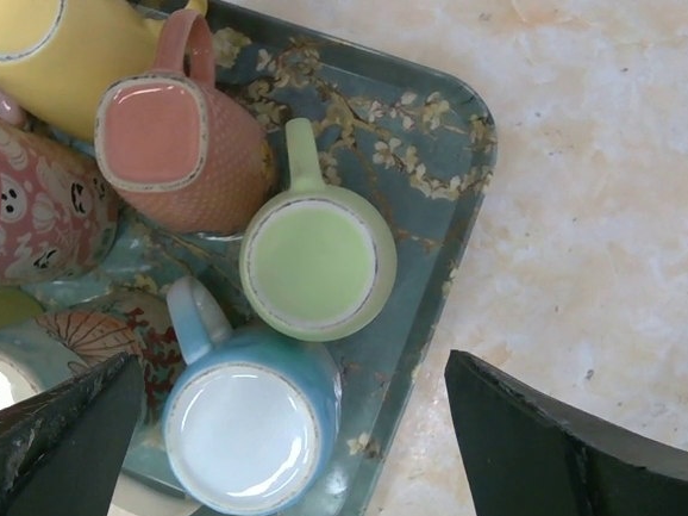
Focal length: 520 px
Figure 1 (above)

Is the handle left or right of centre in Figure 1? Left
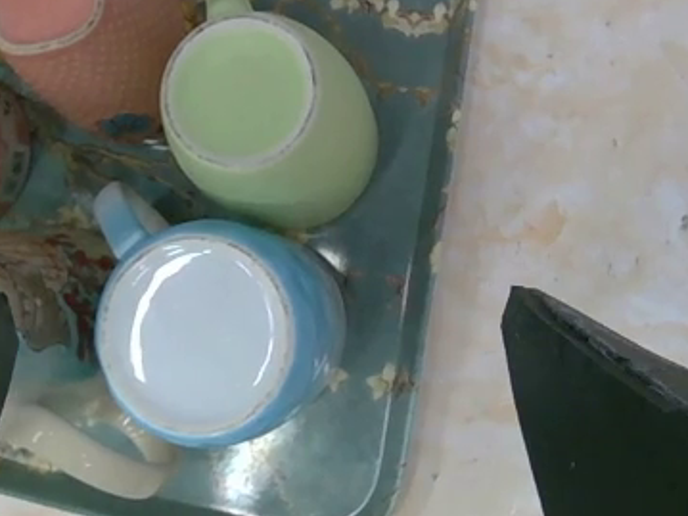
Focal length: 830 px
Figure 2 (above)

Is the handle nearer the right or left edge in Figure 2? Left
